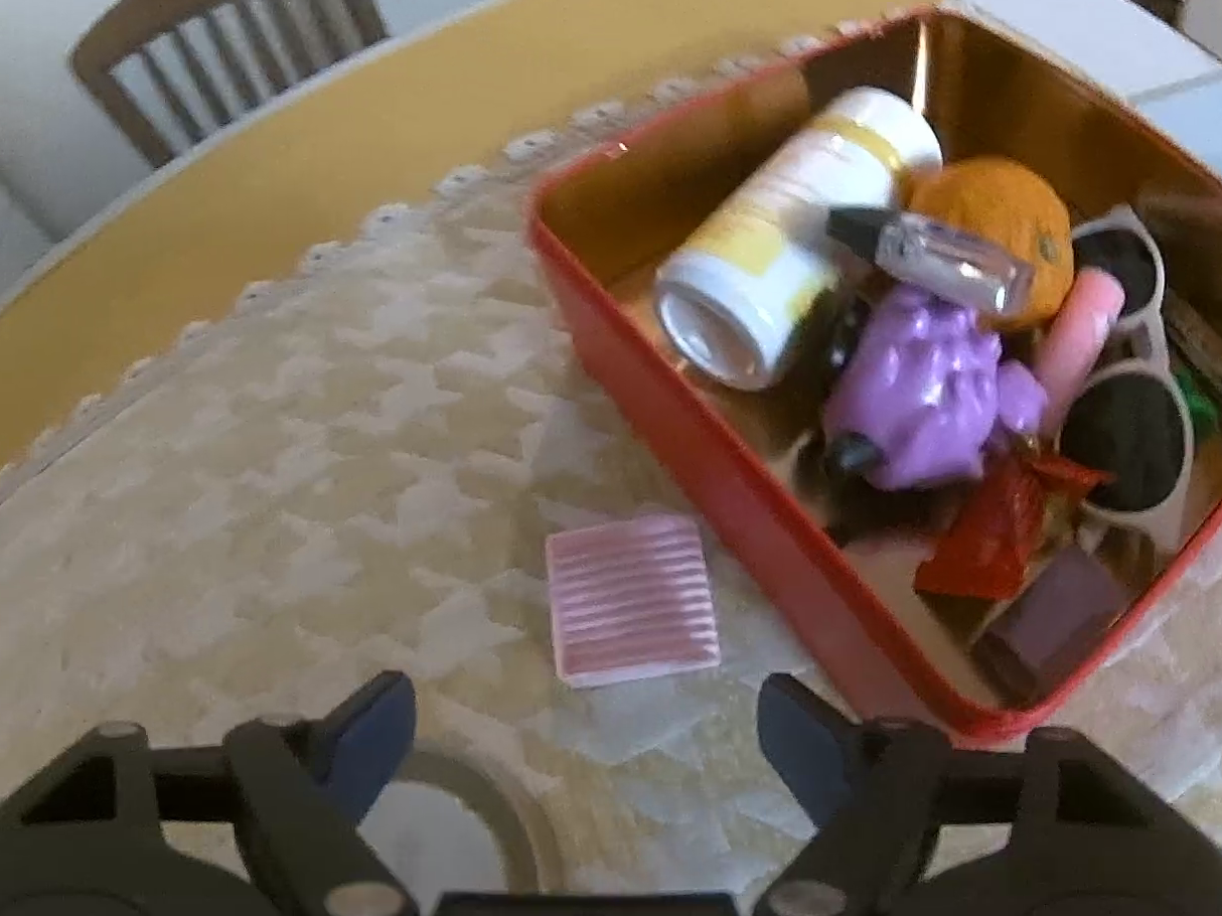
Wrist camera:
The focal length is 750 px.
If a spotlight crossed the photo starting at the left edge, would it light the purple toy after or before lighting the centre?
After.
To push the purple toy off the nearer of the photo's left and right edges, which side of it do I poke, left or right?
Left.
